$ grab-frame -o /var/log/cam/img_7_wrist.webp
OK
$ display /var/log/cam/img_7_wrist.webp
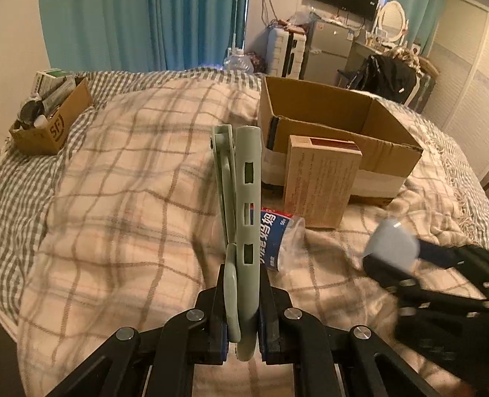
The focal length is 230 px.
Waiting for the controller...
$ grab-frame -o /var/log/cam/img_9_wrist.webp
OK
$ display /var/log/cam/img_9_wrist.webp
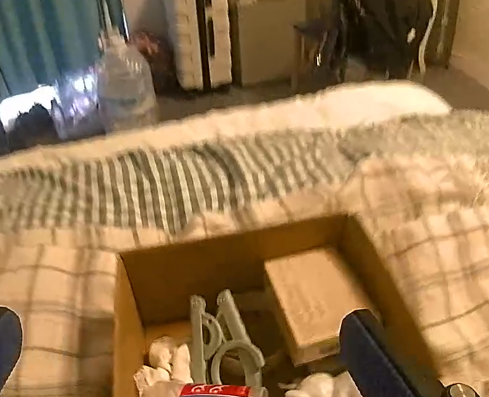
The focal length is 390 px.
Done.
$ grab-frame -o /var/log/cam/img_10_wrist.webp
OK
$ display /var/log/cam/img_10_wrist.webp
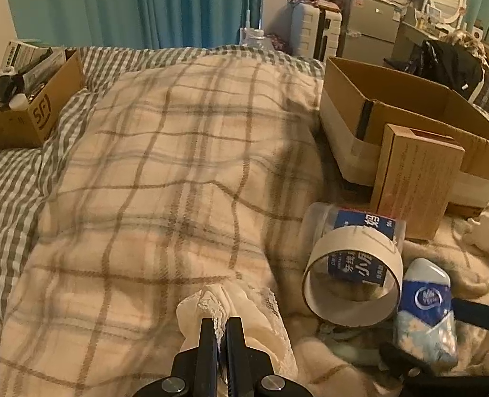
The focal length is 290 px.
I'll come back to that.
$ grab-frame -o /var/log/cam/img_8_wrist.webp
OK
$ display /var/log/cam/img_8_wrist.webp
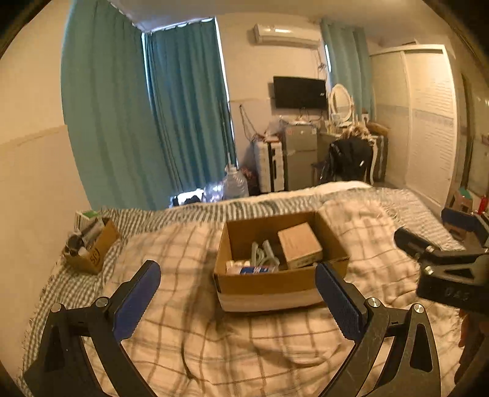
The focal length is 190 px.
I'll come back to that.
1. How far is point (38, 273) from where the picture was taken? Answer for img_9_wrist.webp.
About 0.353 m
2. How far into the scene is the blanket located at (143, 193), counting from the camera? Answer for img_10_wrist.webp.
About 0.238 m
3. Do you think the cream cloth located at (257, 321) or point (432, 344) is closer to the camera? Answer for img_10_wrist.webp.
The cream cloth located at (257, 321)
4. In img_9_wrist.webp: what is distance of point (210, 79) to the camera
About 1.971 m
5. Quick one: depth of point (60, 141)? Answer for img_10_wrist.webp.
About 0.374 m
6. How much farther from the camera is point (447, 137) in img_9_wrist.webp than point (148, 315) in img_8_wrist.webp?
0.293 m
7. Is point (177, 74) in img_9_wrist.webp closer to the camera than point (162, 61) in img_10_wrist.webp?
No
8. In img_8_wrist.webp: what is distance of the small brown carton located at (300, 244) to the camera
About 0.367 m
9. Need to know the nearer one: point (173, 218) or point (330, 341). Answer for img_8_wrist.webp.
Point (330, 341)
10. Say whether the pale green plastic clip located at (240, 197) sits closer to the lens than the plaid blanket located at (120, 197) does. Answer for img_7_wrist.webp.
Yes
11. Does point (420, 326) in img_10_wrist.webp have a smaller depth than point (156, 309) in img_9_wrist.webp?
Yes
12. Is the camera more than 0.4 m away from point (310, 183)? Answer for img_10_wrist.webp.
No
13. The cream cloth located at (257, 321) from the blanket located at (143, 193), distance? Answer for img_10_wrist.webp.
About 0.155 m
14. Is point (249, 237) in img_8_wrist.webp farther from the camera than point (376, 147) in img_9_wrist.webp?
No
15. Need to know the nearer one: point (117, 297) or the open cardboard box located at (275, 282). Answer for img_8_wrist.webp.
Point (117, 297)
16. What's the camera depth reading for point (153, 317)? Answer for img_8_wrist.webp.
About 0.270 m
